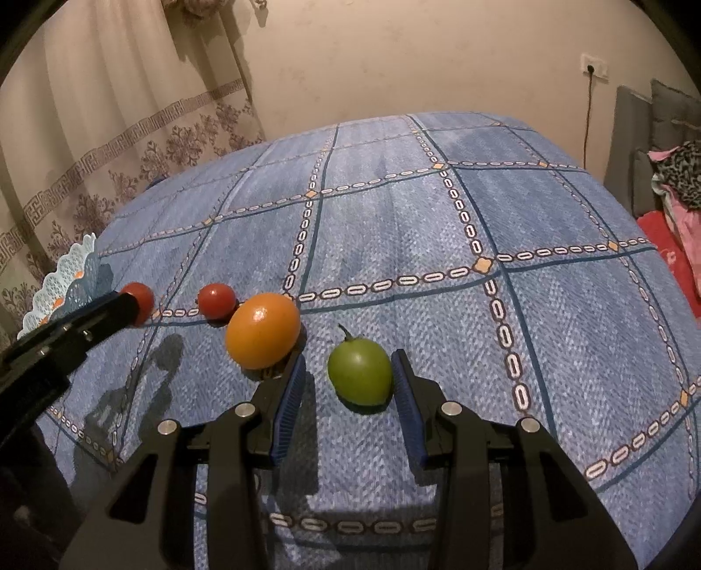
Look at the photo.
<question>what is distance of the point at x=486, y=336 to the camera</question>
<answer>12.2 centimetres.</answer>
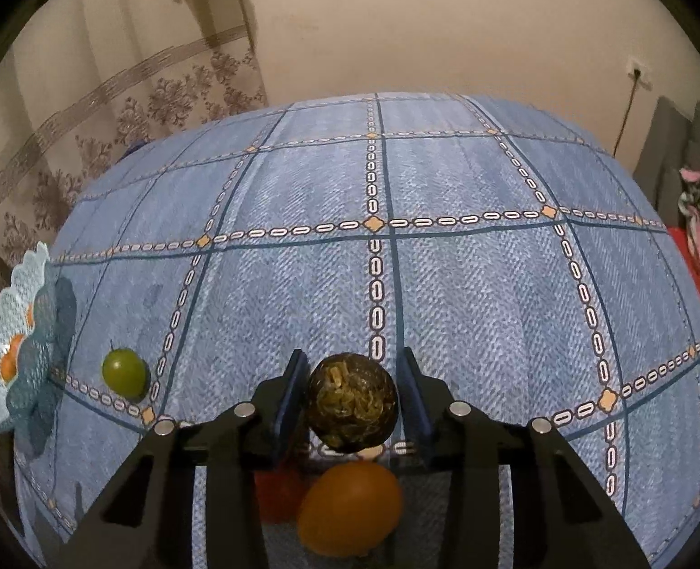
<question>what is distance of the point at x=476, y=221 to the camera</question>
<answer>16.5 centimetres.</answer>
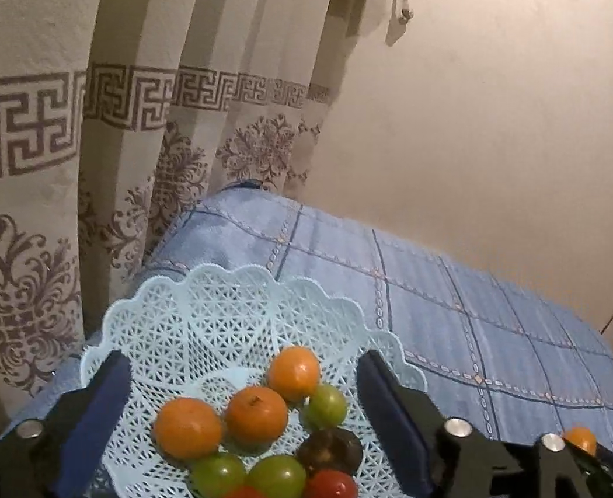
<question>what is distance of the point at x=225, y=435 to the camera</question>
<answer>20.1 centimetres.</answer>
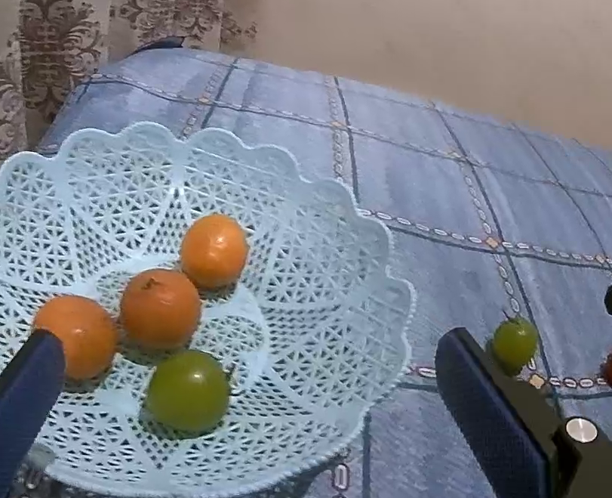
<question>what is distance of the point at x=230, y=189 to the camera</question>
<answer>27.6 centimetres.</answer>
